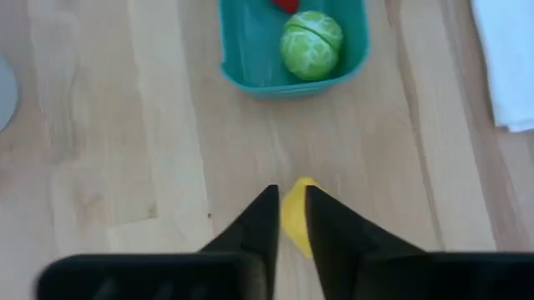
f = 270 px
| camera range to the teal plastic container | 24.4 cm |
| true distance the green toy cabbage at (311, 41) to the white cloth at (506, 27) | 17.8 cm |
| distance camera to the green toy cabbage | 20.1 cm |
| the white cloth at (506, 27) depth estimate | 23.2 cm |
